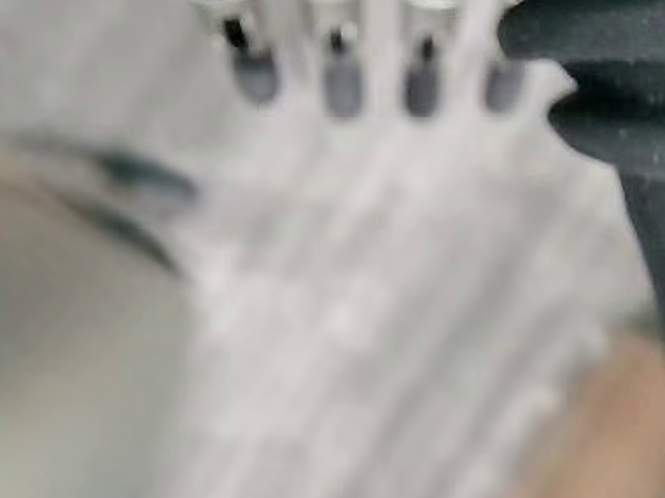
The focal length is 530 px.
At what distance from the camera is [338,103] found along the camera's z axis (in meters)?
0.155

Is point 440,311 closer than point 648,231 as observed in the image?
No

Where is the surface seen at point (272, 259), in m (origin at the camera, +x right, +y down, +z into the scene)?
(-0.063, 0.011, 0.569)

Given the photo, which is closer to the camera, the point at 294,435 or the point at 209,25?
the point at 209,25

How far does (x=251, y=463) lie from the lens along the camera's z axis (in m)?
0.622

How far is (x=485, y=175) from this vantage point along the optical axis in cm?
59.1

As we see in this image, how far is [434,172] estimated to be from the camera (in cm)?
58.0

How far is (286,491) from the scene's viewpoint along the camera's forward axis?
0.638 meters

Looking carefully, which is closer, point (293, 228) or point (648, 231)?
point (648, 231)

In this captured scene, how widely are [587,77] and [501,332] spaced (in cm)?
61.2

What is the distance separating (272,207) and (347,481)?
0.345 metres

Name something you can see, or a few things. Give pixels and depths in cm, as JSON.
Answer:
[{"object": "floor", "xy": [361, 359], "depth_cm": 61.6}]

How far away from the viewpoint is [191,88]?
1.682ft

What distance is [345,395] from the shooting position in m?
0.623

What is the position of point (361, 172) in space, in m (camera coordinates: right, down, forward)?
(0.033, -0.083, 0.565)

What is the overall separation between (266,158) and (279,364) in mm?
229

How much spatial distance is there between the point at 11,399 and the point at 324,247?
1.395ft

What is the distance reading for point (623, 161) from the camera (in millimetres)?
65
